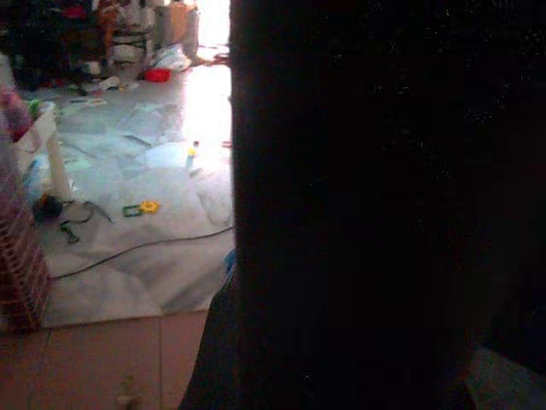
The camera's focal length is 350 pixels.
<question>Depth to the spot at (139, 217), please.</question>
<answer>1379 mm</answer>
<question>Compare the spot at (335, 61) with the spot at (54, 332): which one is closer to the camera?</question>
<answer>the spot at (335, 61)</answer>
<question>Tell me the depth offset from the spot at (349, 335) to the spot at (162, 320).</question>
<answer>939 mm</answer>
